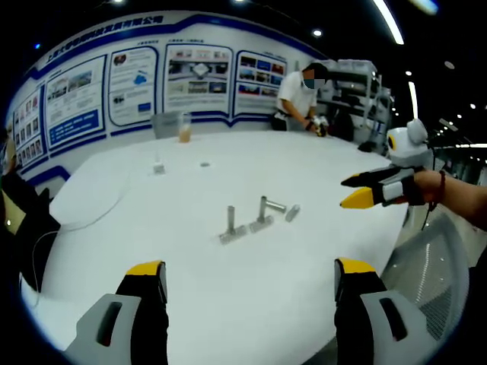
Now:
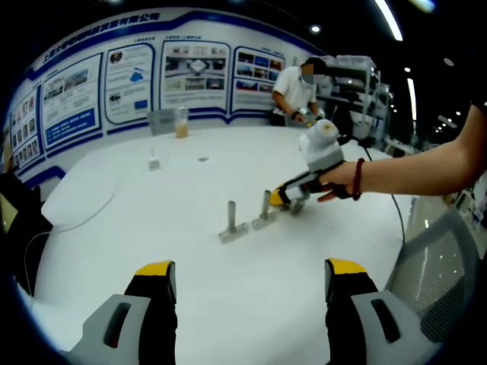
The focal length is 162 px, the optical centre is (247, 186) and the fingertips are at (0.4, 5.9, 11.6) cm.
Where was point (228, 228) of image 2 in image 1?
[227, 230]
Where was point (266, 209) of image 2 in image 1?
[263, 213]
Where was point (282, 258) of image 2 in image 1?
[277, 258]
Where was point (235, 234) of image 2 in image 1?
[234, 236]
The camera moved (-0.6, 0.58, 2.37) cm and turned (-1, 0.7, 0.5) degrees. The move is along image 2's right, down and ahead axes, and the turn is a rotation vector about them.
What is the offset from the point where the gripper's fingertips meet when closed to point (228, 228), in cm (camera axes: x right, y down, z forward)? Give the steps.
Match in image 1: (227, 230)
Lens distortion: small
Corrected for the turn = (227, 230) rotated by (1, -0.7, -0.5) degrees = (225, 227)
Shift in x = 225 - 228 = -3 px, too small to triangulate
Depth by eye ~ 26.4 cm
Right of the camera ~ -3.2 cm
Down from the camera ~ 7.1 cm
Offset = (right, down, depth) - fingertips = (-3.2, 7.1, 26.4) - (0.4, 5.9, 11.6) = (-3.6, 1.2, 14.8) cm
Is that point where the fingertips would close? no
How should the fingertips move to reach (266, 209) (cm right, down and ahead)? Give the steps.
Match in image 1: (263, 213)
Lens distortion: small
Corrected for the turn = (263, 213) rotated by (1, -0.7, -0.5) degrees = (261, 210)
Shift in x = 261 - 266 = -5 px, too small to triangulate
Depth by eye ~ 29.4 cm
Right of the camera = (x - centre x) * depth / focal length = (266 - 247) * 29.4 / 162 = 3.4 cm
Down from the camera = (y - centre y) * depth / focal length = (209 - 186) * 29.4 / 162 = 4.2 cm
Offset = (right, down, depth) - fingertips = (3.4, 4.2, 29.4) - (0.4, 5.9, 11.6) = (3.0, -1.7, 17.8) cm
Is that point where the fingertips would close? no
